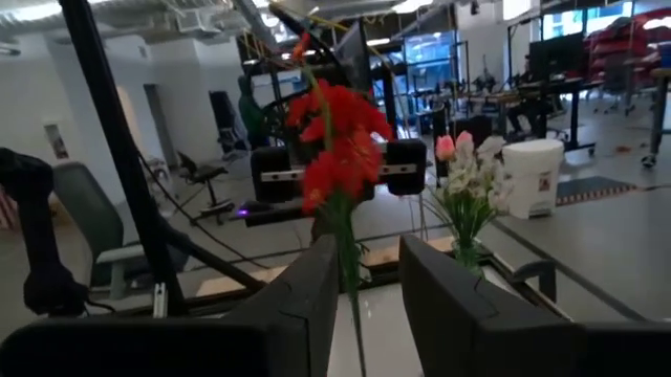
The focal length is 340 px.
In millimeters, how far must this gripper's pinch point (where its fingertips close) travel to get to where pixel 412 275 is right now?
23

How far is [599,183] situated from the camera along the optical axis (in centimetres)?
346.6

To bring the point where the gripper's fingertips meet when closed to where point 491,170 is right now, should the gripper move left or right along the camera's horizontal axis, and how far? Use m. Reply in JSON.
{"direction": "right", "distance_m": 0.233}

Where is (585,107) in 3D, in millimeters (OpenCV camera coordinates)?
(3728, -1257, 5099)

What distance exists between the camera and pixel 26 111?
4398 millimetres

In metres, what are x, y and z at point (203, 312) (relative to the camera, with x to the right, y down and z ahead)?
(-0.305, 0.277, 0.768)

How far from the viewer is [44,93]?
447.5cm

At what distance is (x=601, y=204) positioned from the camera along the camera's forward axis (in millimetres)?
3016

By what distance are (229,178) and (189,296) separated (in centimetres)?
429.4

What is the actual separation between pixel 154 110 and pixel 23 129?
1.602m

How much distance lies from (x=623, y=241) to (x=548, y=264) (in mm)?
2344

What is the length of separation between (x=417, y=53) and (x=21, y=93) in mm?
5444

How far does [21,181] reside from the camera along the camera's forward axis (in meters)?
0.702

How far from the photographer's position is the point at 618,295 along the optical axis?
189.5cm

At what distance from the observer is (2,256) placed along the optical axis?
12.704ft

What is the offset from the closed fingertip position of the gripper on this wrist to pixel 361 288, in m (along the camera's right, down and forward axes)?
(0.041, 0.205, 0.670)

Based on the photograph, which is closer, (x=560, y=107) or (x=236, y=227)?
(x=236, y=227)

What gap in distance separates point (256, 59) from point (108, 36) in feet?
6.938

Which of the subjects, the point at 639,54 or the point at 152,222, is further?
the point at 639,54

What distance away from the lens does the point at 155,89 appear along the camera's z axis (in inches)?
208.53

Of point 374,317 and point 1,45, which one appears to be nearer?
point 374,317

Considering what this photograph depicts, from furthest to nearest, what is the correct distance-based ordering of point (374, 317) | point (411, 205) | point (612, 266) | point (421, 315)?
point (411, 205) > point (612, 266) > point (374, 317) > point (421, 315)

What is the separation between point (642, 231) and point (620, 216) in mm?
294

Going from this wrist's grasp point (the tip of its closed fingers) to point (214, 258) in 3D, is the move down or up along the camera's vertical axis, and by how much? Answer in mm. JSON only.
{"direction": "down", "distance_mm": 127}

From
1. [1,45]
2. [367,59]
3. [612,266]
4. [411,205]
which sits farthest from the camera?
[1,45]

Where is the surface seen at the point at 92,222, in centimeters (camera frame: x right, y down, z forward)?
(-127.3, 16.6, 175.0)

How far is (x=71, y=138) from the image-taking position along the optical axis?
15.368ft
